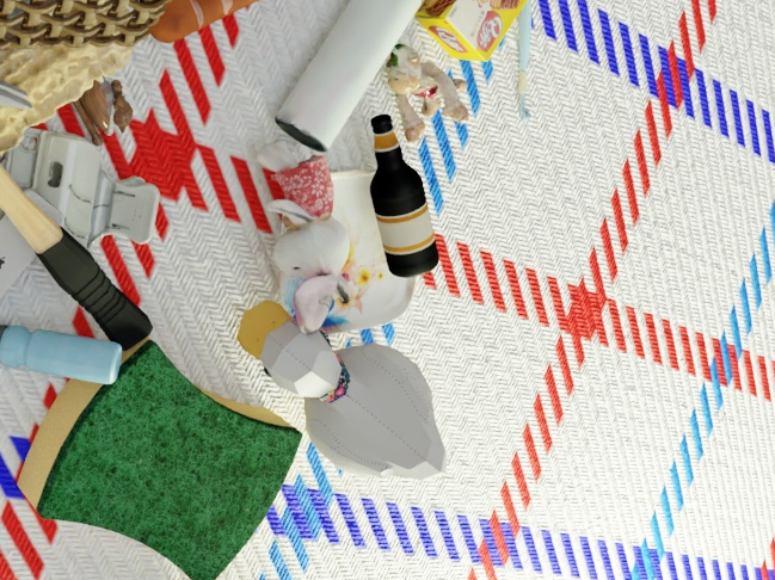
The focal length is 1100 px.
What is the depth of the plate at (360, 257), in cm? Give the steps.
Opposite edges: (343, 171), (343, 332)
Actual size ≈ 18.1 cm
Apparent size = 332 − 171 = 161 px
Depth = focal length × actual size / apparent size = 1100 × 18.1 / 161 = 123.7 cm
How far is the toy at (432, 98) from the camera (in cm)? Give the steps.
Opposite edges: (395, 46), (423, 134)
Actual size ≈ 10.1 cm
Apparent size = √((423 − 395)² + (134 − 46)²) = 92 px
Depth = focal length × actual size / apparent size = 1100 × 10.1 / 92 = 120.8 cm
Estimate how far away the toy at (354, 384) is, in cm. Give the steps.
Opposite edges: (237, 340), (435, 419)
Actual size ≈ 22.8 cm
Apparent size = √((435 − 237)² + (419 − 340)²) = 213 px
Depth = focal length × actual size / apparent size = 1100 × 22.8 / 213 = 117.7 cm
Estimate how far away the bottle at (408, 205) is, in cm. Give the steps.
Opposite edges: (379, 115), (417, 276)
Actual size ≈ 18.2 cm
Apparent size = √((417 − 379)² + (276 − 115)²) = 165 px
Depth = focal length × actual size / apparent size = 1100 × 18.2 / 165 = 121.3 cm
